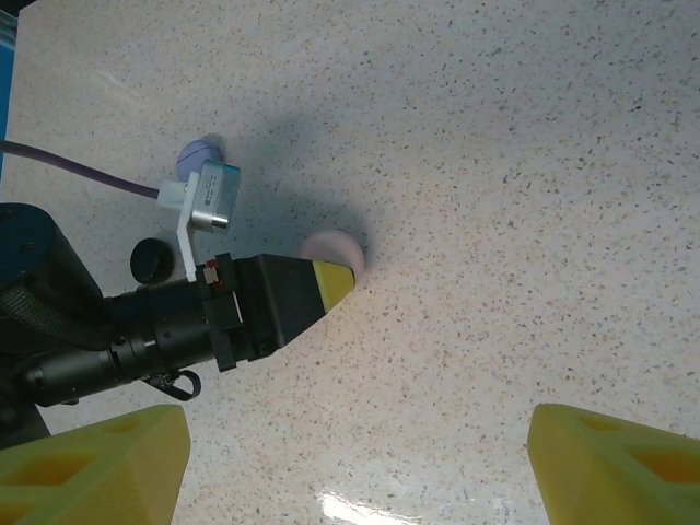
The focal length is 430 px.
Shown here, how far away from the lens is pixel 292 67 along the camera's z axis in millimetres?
396

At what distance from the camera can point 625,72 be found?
0.269m

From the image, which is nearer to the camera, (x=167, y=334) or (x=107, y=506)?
(x=107, y=506)

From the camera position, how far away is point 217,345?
0.781 feet

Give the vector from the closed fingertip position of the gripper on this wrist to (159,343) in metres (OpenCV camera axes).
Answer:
(-0.113, 0.010, 0.155)

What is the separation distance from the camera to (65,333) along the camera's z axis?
211 mm

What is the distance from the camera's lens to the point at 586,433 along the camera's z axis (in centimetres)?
7.4

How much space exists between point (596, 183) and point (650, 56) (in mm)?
84

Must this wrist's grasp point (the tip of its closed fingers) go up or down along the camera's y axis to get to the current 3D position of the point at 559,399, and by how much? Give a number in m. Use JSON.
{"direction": "down", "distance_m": 0.048}

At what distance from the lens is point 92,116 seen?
0.539m

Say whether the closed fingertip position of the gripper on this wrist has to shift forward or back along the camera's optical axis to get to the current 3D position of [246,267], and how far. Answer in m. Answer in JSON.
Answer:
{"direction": "forward", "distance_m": 0.168}

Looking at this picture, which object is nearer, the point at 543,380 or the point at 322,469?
the point at 543,380

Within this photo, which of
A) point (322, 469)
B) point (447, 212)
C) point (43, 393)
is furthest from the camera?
point (322, 469)

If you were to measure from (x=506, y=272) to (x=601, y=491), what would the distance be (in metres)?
0.231

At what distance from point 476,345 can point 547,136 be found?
0.149 m

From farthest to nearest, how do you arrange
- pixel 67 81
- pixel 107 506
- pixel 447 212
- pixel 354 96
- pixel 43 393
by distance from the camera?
pixel 67 81 > pixel 354 96 > pixel 447 212 > pixel 43 393 > pixel 107 506

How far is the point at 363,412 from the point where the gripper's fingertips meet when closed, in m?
0.242

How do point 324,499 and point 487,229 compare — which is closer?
point 487,229

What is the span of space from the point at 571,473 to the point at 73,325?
0.745 feet

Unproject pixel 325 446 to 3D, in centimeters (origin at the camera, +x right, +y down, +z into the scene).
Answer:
(-2.0, 14.1, 33.4)

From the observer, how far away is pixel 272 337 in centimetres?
26.4

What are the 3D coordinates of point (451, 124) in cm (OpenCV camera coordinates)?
(7.4, -10.6, 31.8)

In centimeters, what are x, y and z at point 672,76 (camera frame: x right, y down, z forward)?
(19.4, -11.6, 25.7)

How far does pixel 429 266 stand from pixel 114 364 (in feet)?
0.698

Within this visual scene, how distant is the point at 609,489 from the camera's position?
66mm

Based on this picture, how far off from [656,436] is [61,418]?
1.954 ft

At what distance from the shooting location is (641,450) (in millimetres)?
70
